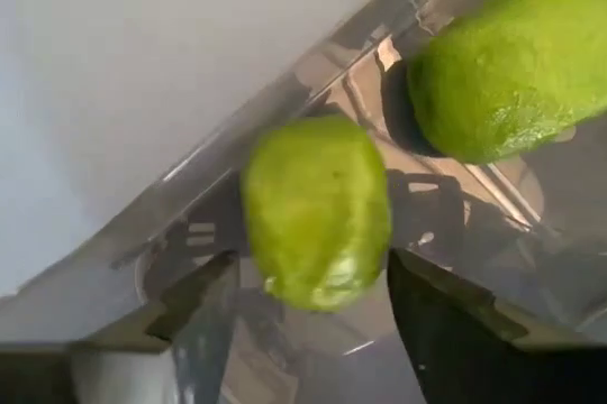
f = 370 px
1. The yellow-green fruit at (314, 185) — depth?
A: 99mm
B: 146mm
A
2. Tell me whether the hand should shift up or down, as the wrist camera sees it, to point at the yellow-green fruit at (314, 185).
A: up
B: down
A
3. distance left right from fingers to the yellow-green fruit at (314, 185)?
left: 3mm
